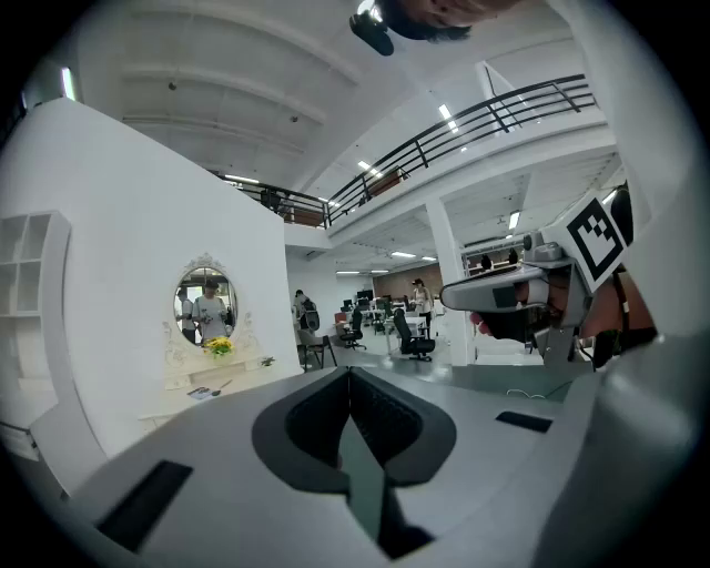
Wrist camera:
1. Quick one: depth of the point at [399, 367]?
About 2.57 m from the camera.
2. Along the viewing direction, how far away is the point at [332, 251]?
4.31 m from the camera.
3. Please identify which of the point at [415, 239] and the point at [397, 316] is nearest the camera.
Should be the point at [397, 316].
